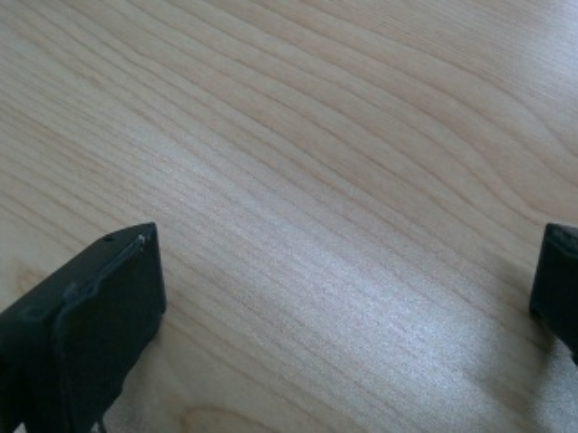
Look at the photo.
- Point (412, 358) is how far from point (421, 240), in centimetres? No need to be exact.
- 3 cm
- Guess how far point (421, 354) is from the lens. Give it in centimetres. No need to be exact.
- 9 cm
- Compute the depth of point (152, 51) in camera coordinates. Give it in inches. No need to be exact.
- 6 in
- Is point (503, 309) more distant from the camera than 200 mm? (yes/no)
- no
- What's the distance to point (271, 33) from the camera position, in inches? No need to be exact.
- 6 in
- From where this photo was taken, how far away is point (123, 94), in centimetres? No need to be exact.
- 13 cm
